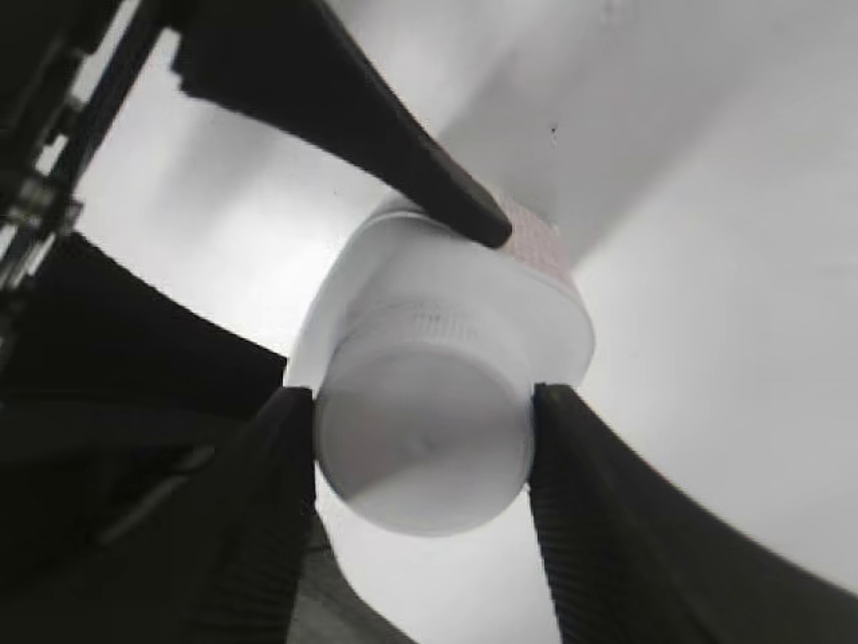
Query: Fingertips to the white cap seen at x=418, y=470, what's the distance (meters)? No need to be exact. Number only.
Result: 0.01
